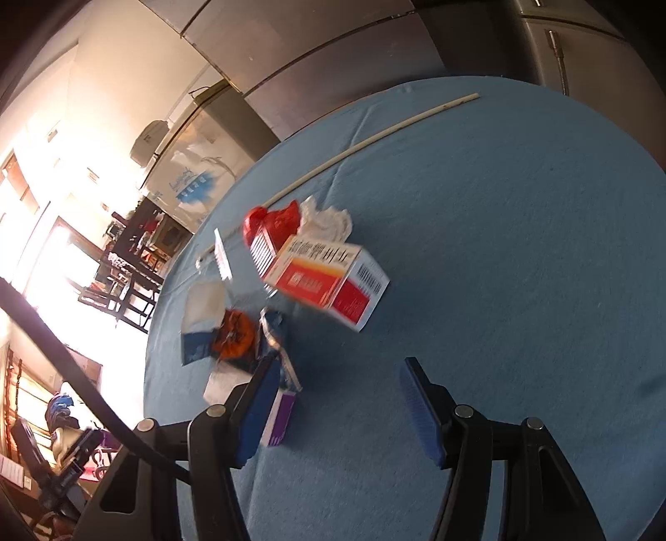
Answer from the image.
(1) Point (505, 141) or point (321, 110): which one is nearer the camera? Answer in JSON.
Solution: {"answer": "point (505, 141)"}
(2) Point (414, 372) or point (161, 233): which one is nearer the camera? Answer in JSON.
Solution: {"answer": "point (414, 372)"}
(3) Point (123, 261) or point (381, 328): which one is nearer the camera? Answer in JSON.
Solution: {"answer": "point (381, 328)"}
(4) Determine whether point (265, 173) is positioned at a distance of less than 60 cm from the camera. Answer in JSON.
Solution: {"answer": true}
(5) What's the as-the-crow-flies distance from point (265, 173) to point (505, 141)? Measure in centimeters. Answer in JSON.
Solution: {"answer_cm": 43.8}
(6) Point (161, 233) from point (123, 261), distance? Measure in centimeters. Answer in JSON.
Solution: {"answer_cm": 115.4}
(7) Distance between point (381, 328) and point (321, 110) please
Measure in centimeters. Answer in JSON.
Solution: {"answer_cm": 67.1}
